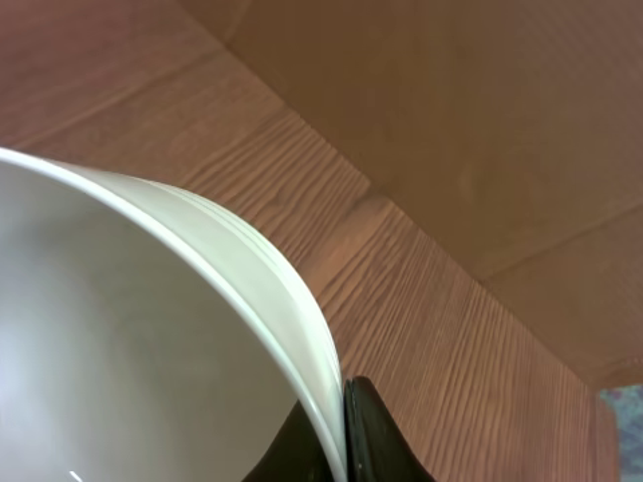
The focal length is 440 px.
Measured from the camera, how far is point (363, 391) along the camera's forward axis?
0.081 m

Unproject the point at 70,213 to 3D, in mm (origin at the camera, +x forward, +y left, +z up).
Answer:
(117, 66, 7)

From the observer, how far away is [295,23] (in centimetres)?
40.0

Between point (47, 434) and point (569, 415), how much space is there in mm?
513

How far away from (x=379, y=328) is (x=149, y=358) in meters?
0.270

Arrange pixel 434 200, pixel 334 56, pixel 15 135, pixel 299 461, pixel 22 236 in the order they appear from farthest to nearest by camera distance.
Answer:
1. pixel 434 200
2. pixel 334 56
3. pixel 15 135
4. pixel 22 236
5. pixel 299 461

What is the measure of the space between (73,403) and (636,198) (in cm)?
42.8

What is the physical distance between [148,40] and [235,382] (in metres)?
0.371

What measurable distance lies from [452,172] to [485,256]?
109 millimetres

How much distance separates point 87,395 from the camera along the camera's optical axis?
134 millimetres

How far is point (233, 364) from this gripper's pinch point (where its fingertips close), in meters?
0.046

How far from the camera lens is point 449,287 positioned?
46.2 centimetres

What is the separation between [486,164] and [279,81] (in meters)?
0.223

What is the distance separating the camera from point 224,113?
15.91 inches

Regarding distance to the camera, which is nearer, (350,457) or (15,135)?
(350,457)

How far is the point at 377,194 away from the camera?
47.0 centimetres

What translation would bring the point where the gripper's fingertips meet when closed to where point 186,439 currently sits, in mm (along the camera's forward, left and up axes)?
(42, 45, -27)

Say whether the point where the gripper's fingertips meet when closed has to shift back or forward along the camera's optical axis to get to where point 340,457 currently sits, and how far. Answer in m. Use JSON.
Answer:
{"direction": "back", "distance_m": 0.033}

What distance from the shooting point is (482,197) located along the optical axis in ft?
1.398

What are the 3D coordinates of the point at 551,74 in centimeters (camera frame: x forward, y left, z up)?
(33.5, -18.3, 13.3)

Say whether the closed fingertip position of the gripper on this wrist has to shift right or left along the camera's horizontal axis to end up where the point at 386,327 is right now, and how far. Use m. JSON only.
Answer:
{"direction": "right", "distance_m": 0.055}

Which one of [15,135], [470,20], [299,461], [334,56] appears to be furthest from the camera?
[334,56]

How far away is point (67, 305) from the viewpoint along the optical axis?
128 millimetres

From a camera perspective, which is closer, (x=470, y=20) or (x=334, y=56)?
(x=470, y=20)

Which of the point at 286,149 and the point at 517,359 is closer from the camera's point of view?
the point at 286,149

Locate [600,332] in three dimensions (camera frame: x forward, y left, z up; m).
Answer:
(0.464, -0.309, -0.101)

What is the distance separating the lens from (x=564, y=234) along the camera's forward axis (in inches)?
16.29
